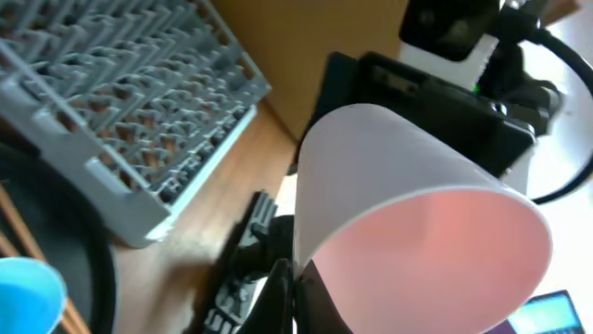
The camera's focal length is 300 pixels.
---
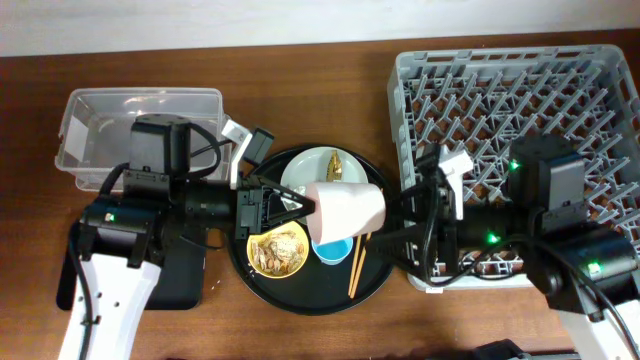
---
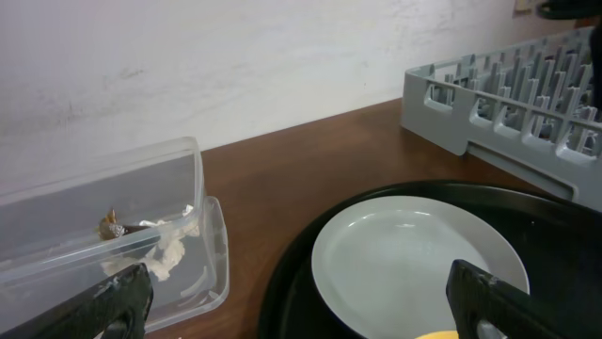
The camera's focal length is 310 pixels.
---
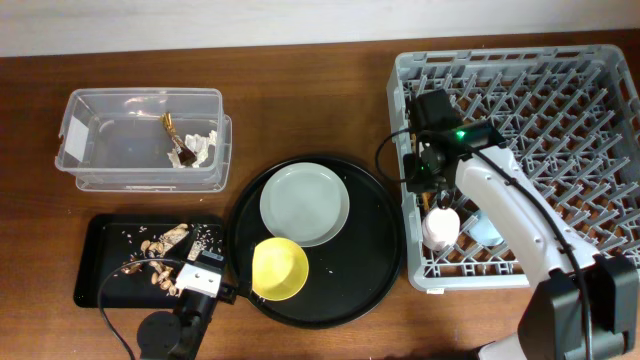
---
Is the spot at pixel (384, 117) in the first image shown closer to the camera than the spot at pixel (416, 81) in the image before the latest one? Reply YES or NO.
YES.
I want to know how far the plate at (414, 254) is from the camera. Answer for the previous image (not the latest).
316 mm.
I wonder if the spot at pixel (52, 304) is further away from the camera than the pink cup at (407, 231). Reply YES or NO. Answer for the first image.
YES.
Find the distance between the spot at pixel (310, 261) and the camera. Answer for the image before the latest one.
327 mm.
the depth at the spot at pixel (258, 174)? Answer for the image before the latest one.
511 mm.
